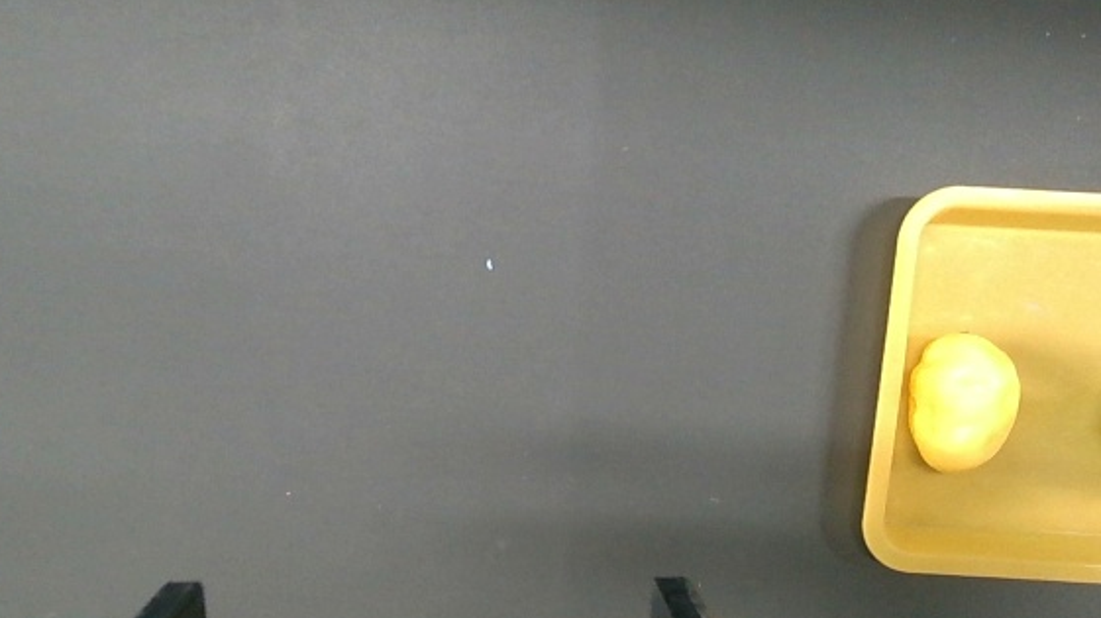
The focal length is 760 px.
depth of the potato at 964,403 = 47.5 centimetres.
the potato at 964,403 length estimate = 8.9 centimetres.
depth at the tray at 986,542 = 53.8 centimetres.
